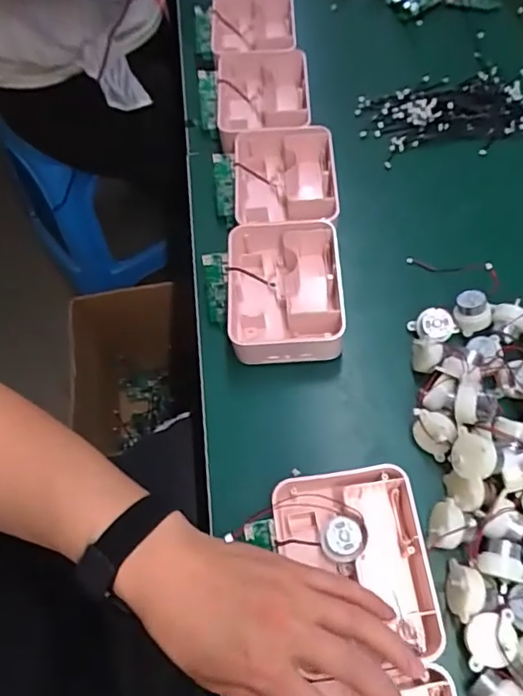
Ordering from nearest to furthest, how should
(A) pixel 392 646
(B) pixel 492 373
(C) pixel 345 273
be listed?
(A) pixel 392 646
(B) pixel 492 373
(C) pixel 345 273

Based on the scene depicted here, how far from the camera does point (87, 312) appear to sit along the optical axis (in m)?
1.190

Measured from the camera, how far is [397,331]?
1.557 ft

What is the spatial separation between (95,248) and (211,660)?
3.513ft

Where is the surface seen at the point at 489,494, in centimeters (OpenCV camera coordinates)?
(17.0, 11.0, 38.5)

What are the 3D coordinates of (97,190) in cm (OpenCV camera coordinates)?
(-31.9, -30.7, 109.3)

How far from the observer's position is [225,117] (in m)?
0.611

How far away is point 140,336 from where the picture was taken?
120.5 centimetres

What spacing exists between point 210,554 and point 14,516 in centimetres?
12.9

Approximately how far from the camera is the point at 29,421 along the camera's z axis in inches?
14.51

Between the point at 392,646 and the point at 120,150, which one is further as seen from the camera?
the point at 120,150

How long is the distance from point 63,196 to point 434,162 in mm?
811

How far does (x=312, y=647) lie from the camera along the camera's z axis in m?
0.292

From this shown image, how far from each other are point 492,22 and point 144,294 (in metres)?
0.792

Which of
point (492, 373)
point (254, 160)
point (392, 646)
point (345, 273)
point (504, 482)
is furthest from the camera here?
point (254, 160)

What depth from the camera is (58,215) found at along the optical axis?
1.185 meters

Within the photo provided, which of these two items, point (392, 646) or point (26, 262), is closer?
point (392, 646)

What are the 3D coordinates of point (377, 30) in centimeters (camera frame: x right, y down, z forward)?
(16.0, -43.3, 74.1)

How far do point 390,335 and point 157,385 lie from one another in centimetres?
83.9

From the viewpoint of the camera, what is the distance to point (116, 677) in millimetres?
388

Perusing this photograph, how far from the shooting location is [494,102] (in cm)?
59.2

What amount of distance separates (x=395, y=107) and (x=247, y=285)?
0.289 metres

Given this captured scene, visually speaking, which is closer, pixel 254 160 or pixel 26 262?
pixel 254 160
